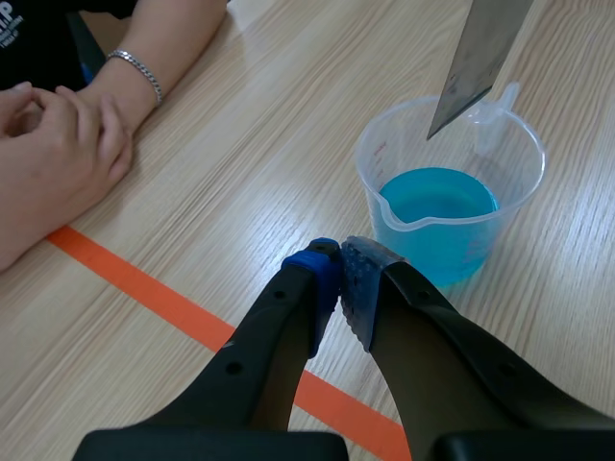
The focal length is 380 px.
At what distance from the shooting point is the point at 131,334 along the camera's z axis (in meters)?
0.263

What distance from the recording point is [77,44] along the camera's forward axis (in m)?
0.489

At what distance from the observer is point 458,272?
22.9 cm

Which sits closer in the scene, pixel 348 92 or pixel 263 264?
pixel 263 264

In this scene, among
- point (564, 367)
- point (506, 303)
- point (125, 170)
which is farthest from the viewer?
point (125, 170)

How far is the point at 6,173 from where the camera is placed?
279 millimetres

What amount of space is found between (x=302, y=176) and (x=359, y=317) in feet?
0.742

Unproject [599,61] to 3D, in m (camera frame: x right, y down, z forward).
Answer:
(0.263, -0.161, 0.341)

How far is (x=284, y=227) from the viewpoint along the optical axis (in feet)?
0.963

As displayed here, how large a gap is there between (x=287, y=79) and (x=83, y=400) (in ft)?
1.119

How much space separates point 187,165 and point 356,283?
0.287 meters

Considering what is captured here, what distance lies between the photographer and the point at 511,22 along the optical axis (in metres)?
0.131

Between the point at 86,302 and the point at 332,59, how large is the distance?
0.337 meters

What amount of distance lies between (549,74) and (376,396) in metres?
0.327

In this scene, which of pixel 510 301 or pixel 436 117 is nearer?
pixel 436 117

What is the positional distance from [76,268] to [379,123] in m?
0.262

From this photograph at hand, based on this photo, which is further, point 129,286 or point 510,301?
point 129,286

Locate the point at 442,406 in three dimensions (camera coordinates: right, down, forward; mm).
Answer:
(26, 33, 74)

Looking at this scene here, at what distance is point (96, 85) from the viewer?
0.365m

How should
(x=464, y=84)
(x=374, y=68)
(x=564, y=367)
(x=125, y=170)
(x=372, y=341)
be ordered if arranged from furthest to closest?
(x=374, y=68) > (x=125, y=170) > (x=564, y=367) > (x=464, y=84) > (x=372, y=341)

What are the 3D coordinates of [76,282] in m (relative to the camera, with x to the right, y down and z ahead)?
(-0.185, 0.035, 0.296)

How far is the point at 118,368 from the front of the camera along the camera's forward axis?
9.85 inches

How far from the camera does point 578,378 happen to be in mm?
204
